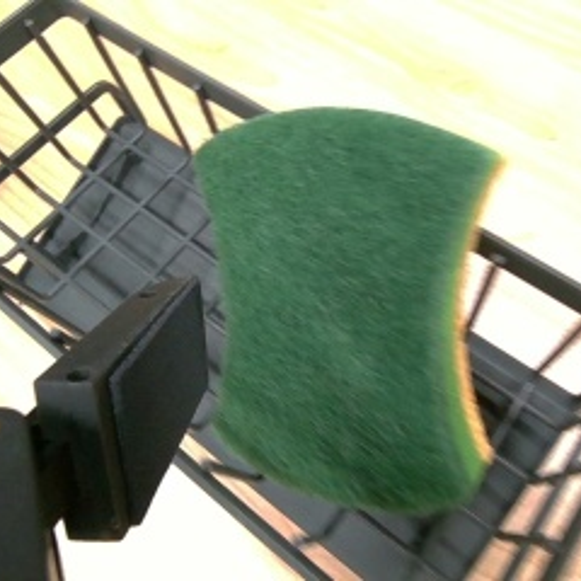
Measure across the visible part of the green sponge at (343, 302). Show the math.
True size ≈ 9.8 cm
Opposite edges: (337, 502), (350, 110)
Size in the image = √((350 − 337)² + (502 − 110)²) = 392 px
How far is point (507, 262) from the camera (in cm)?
13.9
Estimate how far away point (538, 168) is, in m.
0.27
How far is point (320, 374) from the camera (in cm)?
13.1
